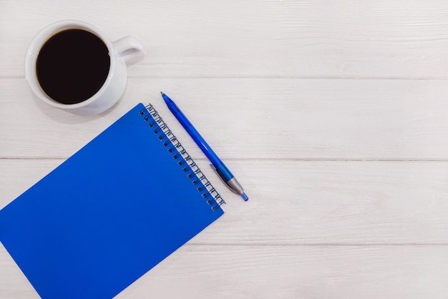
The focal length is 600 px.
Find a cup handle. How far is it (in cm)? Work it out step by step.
Position in the image: (127, 48)
Opposite edges: (114, 47), (142, 48)
Apparent size = sqrt((142 - 114)^2 + (48 - 47)^2) = 28 px
True size ≈ 2.7 cm
Depth = focal length * true size / apparent size = 600 * 2.7 / 28 = 57.9 cm
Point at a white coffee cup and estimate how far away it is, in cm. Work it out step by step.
Position in the image: (112, 77)
Opposite edges: (25, 61), (127, 73)
Apparent size = sqrt((127 - 25)^2 + (73 - 61)^2) = 103 px
True size ≈ 9.7 cm
Depth = focal length * true size / apparent size = 600 * 9.7 / 103 = 56.5 cm
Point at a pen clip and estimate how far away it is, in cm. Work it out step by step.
Position in the image: (223, 180)
Opposite edges: (210, 164), (238, 194)
Apparent size = sqrt((238 - 210)^2 + (194 - 164)^2) = 41 px
True size ≈ 4.2 cm
Depth = focal length * true size / apparent size = 600 * 4.2 / 41 = 61.5 cm
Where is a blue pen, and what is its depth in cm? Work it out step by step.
Position in the image: (206, 149)
Opposite edges: (160, 92), (246, 199)
Apparent size = sqrt((246 - 160)^2 + (199 - 92)^2) = 137 px
True size ≈ 14.1 cm
Depth = focal length * true size / apparent size = 600 * 14.1 / 137 = 61.8 cm
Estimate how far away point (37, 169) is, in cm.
61.8
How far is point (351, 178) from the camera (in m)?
0.62
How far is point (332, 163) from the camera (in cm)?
62.3
